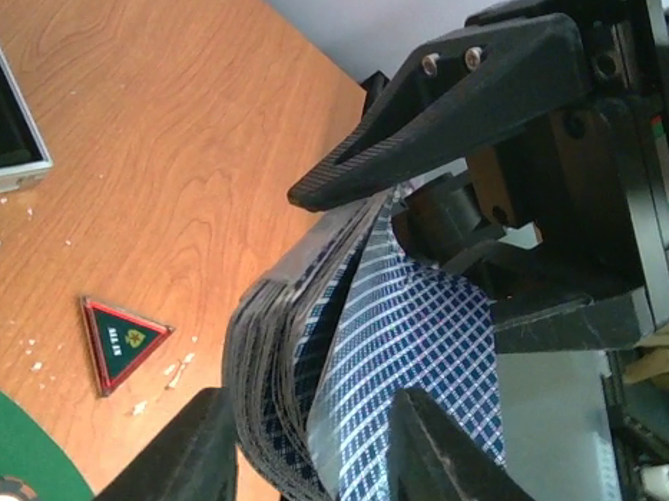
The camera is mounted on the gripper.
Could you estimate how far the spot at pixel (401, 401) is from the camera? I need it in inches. 3.6 inches
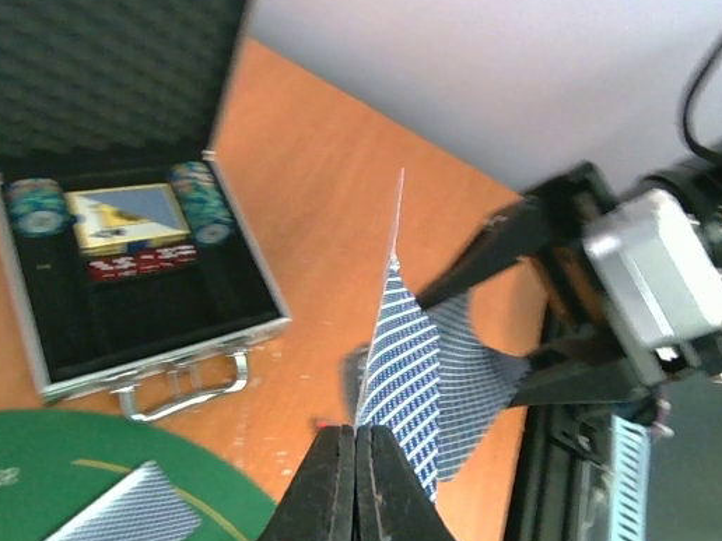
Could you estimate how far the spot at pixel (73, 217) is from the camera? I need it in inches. 18.7 inches
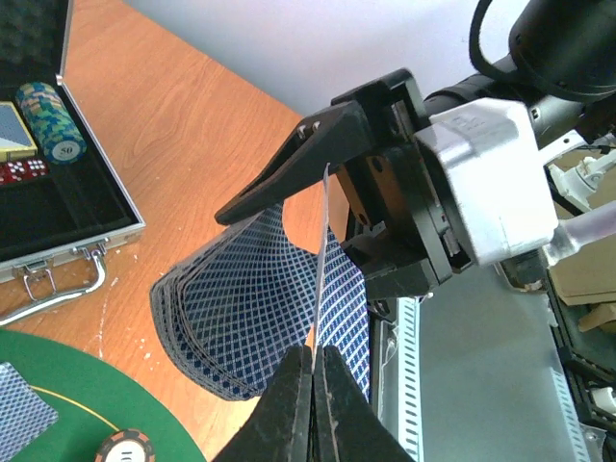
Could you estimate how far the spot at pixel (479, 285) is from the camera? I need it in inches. 28.5 inches
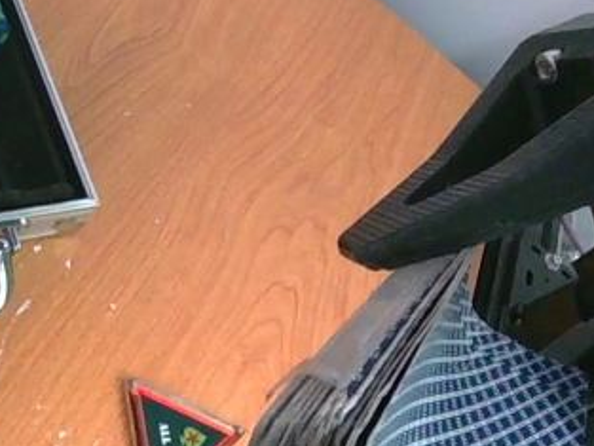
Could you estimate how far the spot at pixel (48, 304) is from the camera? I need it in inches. 14.5 inches
